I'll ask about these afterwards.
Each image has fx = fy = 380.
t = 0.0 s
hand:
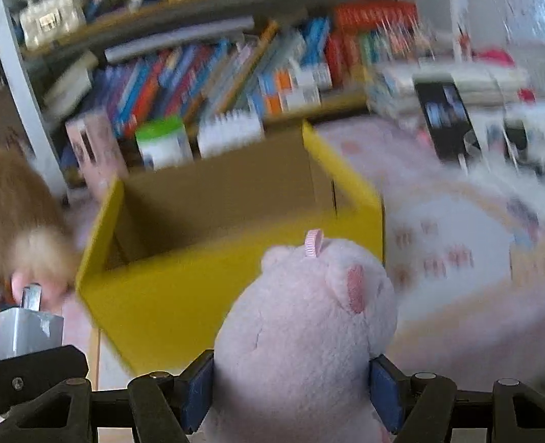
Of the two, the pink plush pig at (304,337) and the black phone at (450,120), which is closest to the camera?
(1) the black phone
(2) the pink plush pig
2
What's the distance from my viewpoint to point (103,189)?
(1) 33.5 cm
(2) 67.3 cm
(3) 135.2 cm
2
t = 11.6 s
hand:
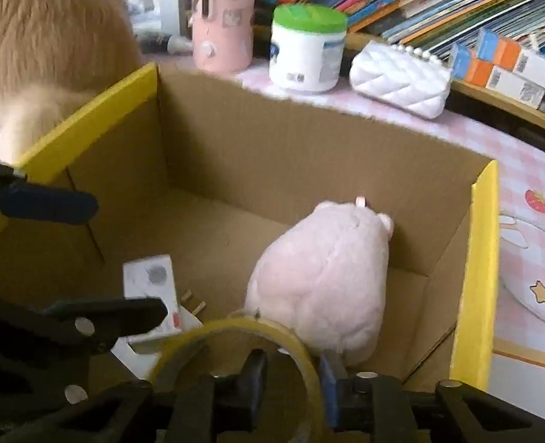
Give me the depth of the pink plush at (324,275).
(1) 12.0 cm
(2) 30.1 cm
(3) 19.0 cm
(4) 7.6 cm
3
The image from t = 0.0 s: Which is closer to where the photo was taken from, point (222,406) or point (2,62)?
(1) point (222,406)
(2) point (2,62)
1
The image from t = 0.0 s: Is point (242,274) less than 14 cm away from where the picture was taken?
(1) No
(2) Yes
1
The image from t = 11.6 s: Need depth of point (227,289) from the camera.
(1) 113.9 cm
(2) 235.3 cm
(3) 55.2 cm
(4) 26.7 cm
4
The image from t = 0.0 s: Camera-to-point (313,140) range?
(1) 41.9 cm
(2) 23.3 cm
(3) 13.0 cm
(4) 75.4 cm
1
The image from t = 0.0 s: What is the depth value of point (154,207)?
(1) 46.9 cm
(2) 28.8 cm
1
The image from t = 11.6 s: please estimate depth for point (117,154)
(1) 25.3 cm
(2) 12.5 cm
1
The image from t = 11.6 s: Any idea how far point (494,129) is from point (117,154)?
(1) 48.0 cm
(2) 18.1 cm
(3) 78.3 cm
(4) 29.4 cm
1
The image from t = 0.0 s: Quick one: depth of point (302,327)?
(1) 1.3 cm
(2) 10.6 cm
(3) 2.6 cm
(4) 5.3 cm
2
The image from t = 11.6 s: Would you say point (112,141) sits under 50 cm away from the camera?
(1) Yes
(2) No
1
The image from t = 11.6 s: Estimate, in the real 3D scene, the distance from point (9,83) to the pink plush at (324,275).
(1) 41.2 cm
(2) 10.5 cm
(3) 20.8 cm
1
